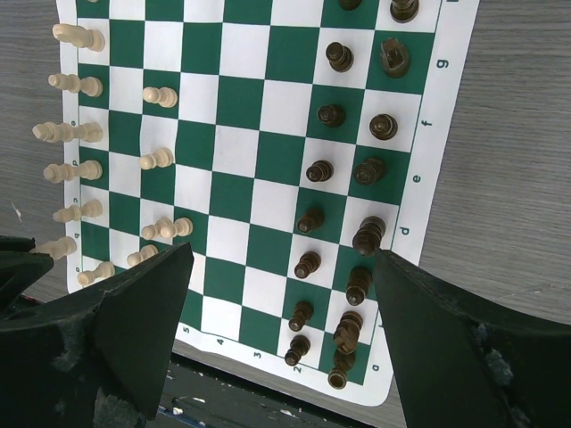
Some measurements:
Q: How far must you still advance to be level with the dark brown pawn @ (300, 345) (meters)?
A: 0.015 m
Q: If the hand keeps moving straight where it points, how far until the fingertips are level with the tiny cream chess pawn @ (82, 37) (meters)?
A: 0.204 m
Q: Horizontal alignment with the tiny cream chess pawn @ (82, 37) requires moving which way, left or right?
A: Left
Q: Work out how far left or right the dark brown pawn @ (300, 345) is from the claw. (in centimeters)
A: Right: 1.3 cm
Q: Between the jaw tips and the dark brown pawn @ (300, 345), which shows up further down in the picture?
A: The dark brown pawn @ (300, 345)
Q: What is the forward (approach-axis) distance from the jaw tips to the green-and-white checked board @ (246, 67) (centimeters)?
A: 16.7 cm
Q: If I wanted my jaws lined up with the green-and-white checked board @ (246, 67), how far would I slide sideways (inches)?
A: Left: 1.1 in
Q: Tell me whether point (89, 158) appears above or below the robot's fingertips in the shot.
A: Above
